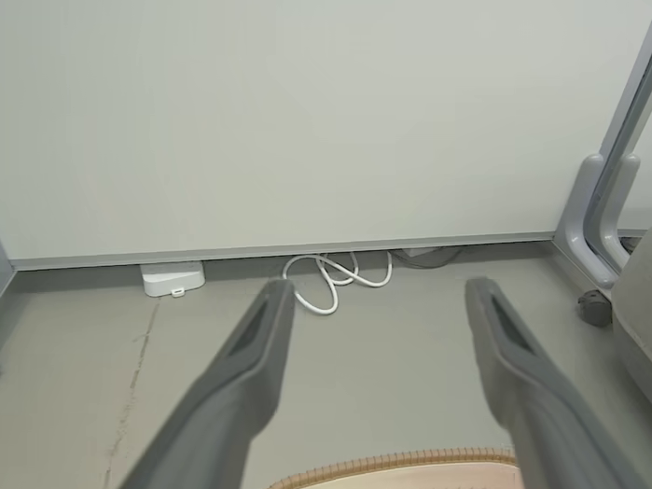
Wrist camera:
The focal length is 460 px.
farthest of the point at (x=583, y=164) and the point at (x=113, y=417): the point at (x=583, y=164)
camera-to-point at (x=134, y=105) distance: 0.61 meters
range to the point at (x=123, y=78): 0.59 meters
the point at (x=423, y=181) z distance from camera: 0.73 meters
the point at (x=436, y=381) depth value: 0.64 meters
viewer distance to the point at (x=322, y=387): 0.63 meters
point-to-point distance the point at (x=113, y=417)–the point at (x=123, y=78): 0.42 meters
